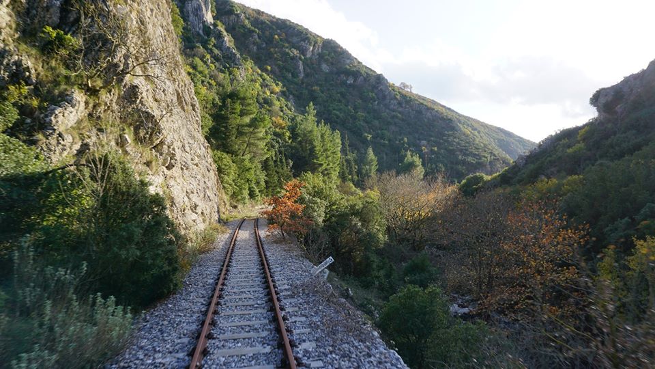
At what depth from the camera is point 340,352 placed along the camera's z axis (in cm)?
486

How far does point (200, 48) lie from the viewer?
2388 inches

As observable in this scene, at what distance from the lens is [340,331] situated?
560 centimetres

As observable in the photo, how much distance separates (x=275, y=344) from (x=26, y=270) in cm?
371

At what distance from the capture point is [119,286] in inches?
249

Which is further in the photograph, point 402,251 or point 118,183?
point 402,251

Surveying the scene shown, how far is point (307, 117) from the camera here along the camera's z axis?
55.5 m

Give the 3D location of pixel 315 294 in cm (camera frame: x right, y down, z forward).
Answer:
(-29, 266, 761)

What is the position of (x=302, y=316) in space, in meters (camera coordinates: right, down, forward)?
(-0.50, 2.62, 6.24)

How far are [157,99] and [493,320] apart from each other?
16.4 metres

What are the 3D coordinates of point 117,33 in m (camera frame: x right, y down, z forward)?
(-7.28, -5.24, 10.84)

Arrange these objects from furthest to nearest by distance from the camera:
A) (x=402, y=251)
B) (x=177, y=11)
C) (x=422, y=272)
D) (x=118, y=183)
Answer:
(x=177, y=11) > (x=402, y=251) > (x=422, y=272) > (x=118, y=183)

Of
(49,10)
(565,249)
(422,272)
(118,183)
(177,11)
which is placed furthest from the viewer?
(177,11)

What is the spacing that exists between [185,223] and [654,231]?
695 inches

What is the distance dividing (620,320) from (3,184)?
28.5 ft

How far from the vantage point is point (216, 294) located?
7.08 m

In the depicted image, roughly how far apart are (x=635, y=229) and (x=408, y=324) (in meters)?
11.9

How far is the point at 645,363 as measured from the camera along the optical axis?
7.94ft

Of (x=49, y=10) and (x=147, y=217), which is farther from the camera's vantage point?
(x=49, y=10)

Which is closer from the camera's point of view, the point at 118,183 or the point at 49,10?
the point at 118,183

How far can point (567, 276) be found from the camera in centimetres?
1041

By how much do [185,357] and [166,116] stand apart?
1250 centimetres

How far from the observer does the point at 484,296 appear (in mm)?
12766
